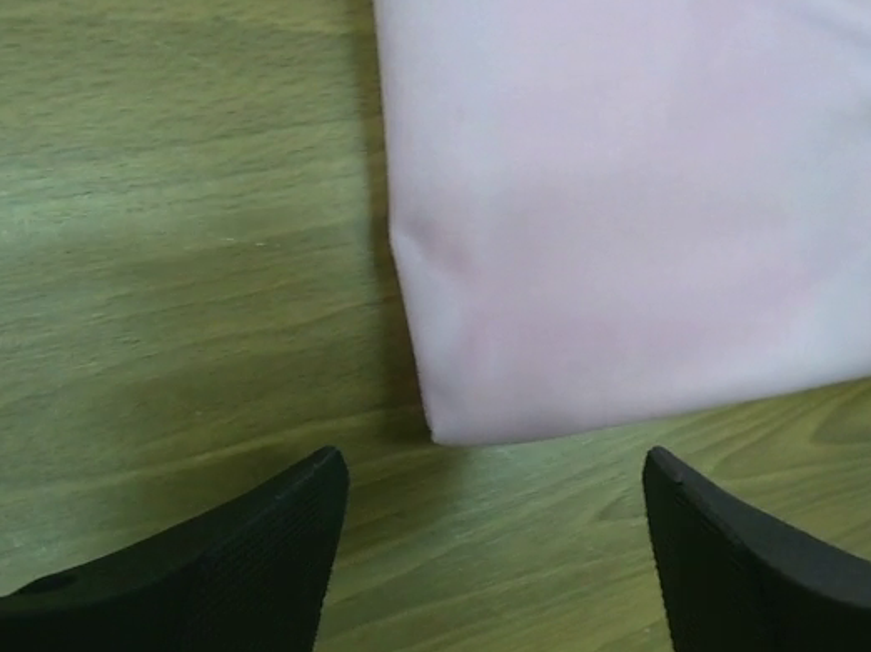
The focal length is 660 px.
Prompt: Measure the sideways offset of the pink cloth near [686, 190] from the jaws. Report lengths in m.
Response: Best guess: 0.055 m right.

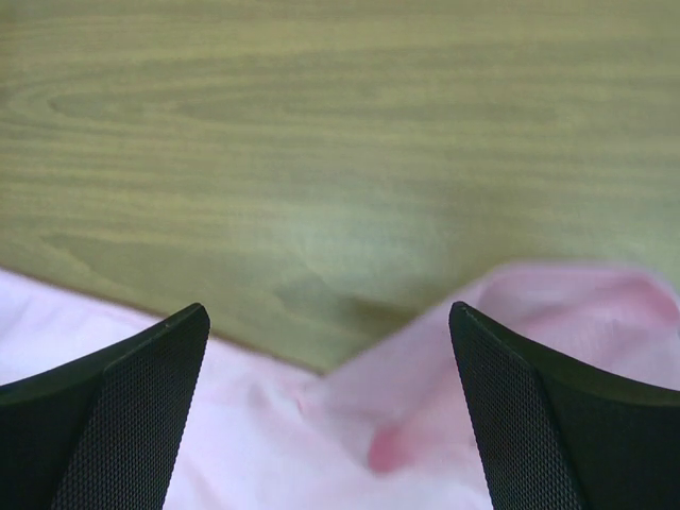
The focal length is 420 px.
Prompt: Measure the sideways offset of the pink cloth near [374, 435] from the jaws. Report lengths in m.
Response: Best guess: 0.021 m right.

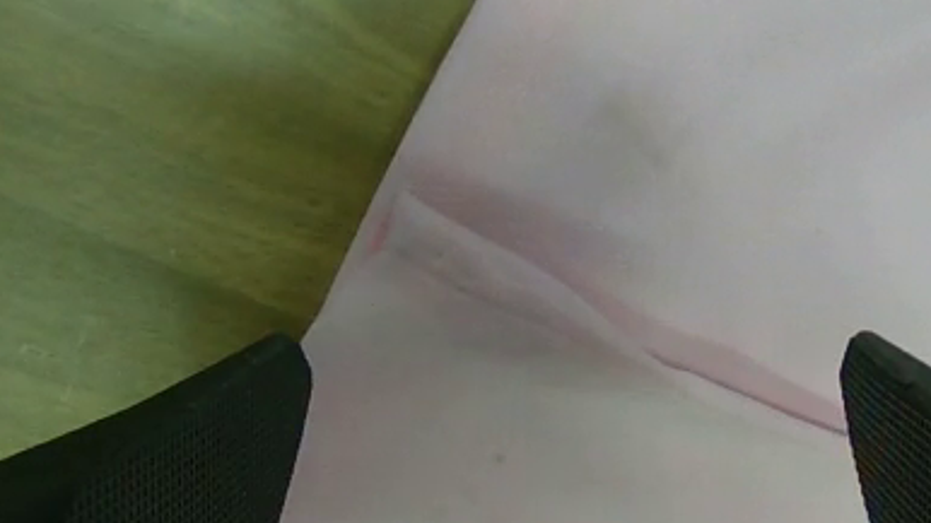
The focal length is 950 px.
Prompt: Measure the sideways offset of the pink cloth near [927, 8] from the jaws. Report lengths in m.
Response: Best guess: 0.075 m right.

